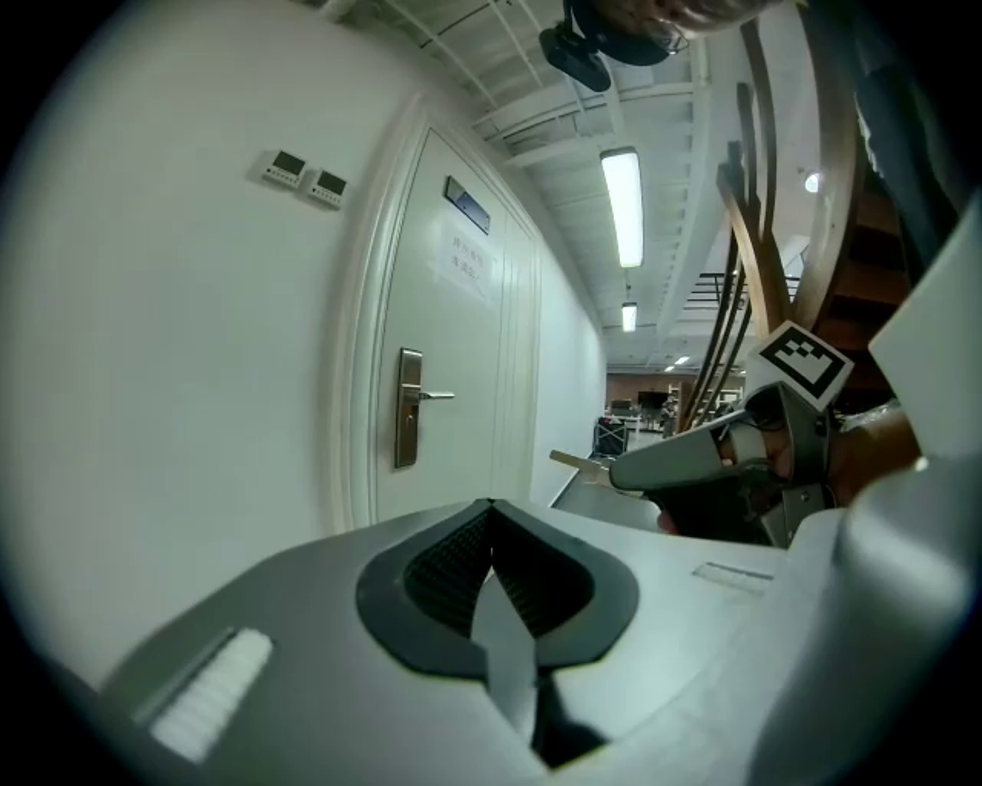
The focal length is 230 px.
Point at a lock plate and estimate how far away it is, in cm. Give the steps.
Position in the image: (410, 406)
Edge pixels: (406, 466), (410, 349)
Apparent size = sqrt((410 - 406)^2 + (466 - 349)^2) = 117 px
True size ≈ 32.6 cm
Distance from the camera = focal length * true size / apparent size = 230 * 32.6 / 117 = 64.1 cm
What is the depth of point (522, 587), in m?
0.078
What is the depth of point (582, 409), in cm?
263.0
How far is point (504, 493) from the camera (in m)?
1.119
